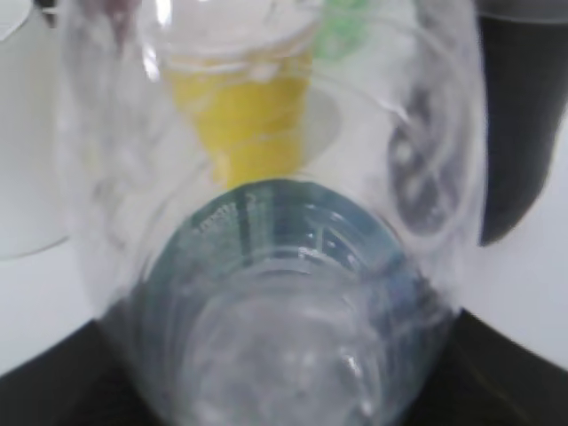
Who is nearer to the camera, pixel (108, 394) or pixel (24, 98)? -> pixel (108, 394)
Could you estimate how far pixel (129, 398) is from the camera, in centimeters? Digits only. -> 6.9
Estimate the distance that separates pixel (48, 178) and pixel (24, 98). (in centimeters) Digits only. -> 3.4
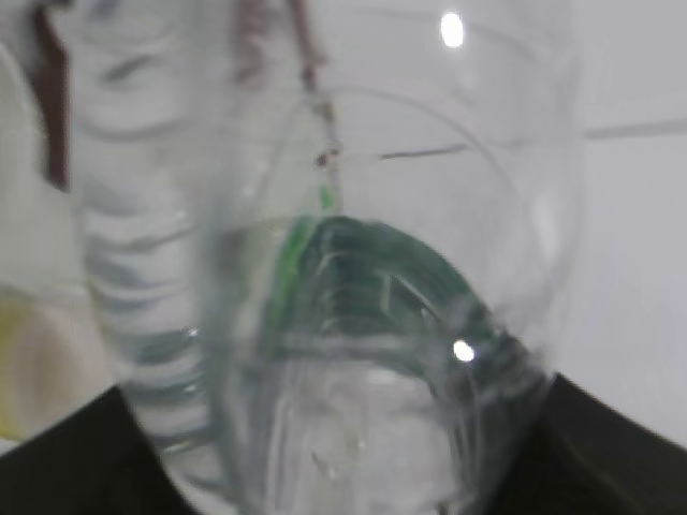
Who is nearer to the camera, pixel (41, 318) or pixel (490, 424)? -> pixel (490, 424)
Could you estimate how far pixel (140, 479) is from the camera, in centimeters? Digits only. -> 6.4
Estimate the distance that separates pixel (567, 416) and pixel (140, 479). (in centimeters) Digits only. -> 5.8
